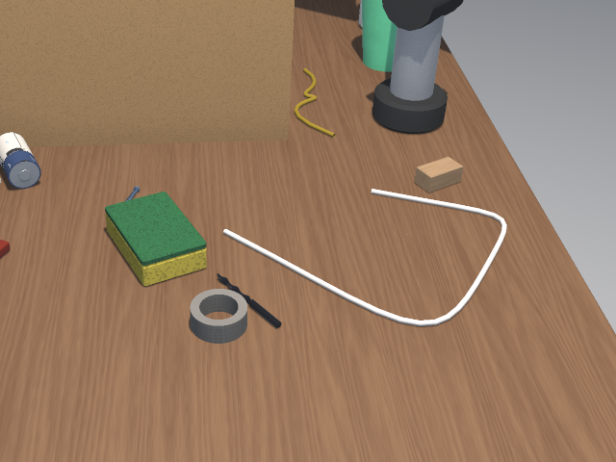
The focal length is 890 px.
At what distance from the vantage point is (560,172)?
2.283 meters

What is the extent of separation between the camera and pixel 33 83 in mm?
911

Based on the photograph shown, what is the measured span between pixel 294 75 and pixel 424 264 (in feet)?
1.325

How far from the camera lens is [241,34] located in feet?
2.999

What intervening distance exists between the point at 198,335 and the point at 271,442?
124 mm

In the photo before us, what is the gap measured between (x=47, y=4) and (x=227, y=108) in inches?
8.41

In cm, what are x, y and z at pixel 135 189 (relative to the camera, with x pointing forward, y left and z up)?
(88.8, 17.4, 4.2)

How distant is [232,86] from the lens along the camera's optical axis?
947mm

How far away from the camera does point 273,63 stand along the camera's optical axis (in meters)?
0.938

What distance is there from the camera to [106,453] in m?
0.621

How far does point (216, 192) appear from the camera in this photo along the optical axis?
899mm

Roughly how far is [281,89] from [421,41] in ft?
0.528

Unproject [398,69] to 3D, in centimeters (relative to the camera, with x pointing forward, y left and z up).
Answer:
(99.9, -10.2, 18.1)

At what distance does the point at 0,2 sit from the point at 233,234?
32.3 centimetres

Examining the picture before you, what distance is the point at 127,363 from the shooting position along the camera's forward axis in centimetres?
69.4

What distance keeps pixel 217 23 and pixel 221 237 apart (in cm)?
22.7

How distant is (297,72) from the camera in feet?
3.730

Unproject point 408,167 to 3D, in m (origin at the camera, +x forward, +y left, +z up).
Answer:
(0.959, -0.108, 0.068)
